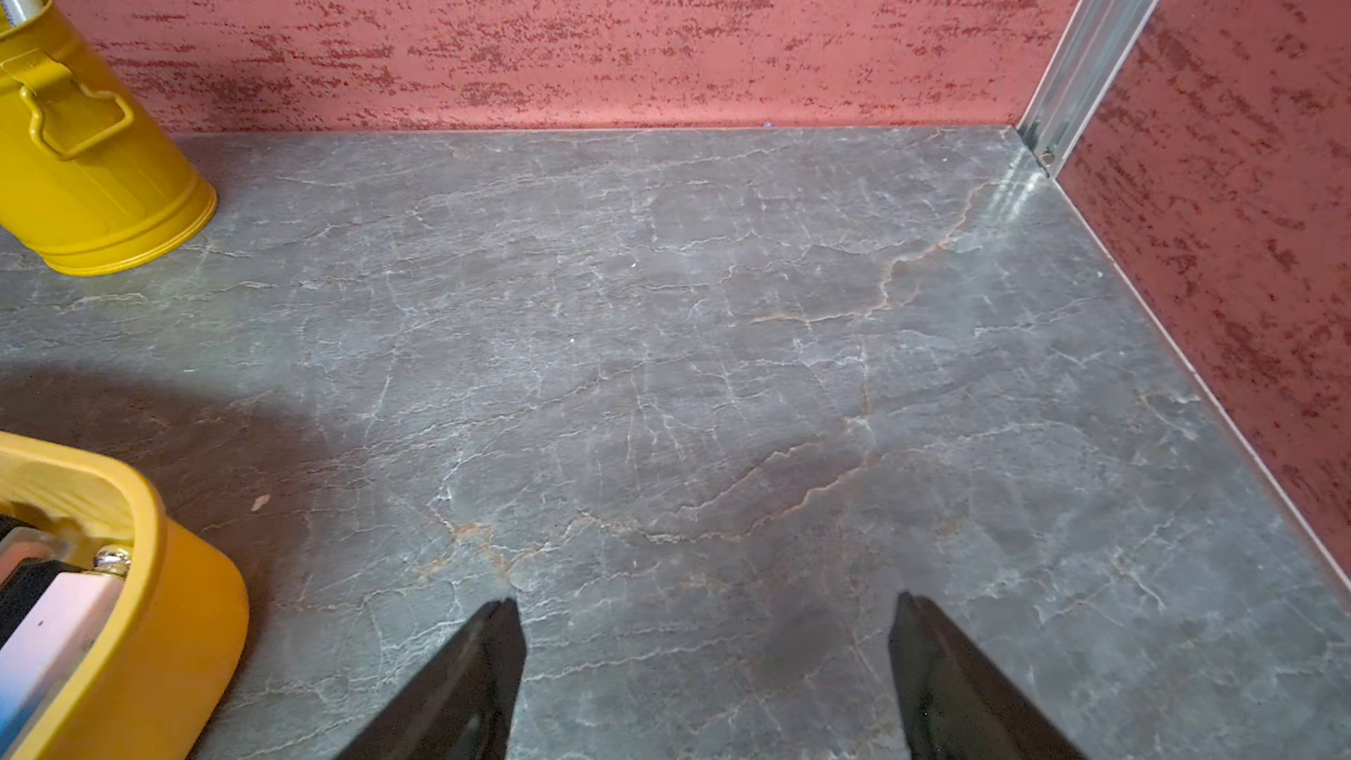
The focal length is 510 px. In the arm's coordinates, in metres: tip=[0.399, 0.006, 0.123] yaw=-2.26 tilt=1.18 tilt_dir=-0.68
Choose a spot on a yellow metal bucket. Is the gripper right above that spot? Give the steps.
Yellow metal bucket: at (99, 192)
Where the gripper would land: (707, 720)
Offset right in the image ~ -0.339 m
Offset up in the image ~ 0.217 m
Image right, in the arm's axes = (cos(yaw), sin(yaw)) = (cos(-2.26), sin(-2.26)) = (-0.636, -0.772)
Image up, in the arm's axes = (-sin(yaw), cos(yaw)) = (0.772, -0.636)
Move = offset right * image right + offset up * image up = -0.339 * (-0.636, -0.772) + 0.217 * (0.772, -0.636) = (0.383, 0.124) m
New position = tip + move = (0.399, 0.006) + (0.383, 0.124) = (0.782, 0.130) m
Distance to move = sqrt(0.383**2 + 0.124**2) = 0.403 m
Lined up (within 0.02 m)? 0.403 >= 0.02, so no
